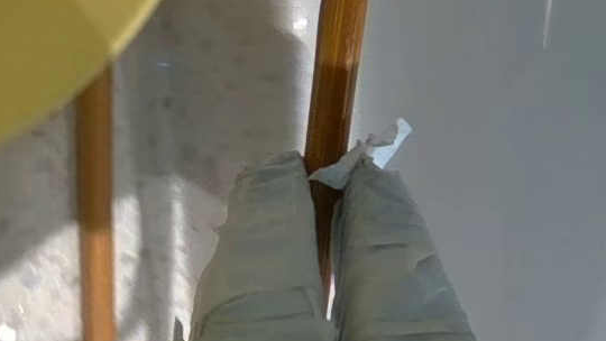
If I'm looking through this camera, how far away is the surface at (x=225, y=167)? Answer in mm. approximately 189 mm
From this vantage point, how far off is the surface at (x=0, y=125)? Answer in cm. approximately 10.4 cm
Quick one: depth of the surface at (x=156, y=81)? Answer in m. approximately 0.171 m
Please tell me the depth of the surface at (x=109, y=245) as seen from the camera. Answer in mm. approximately 173 mm
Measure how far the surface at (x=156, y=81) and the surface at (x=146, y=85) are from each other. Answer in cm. approximately 0.3 cm
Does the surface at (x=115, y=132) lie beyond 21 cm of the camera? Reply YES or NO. NO
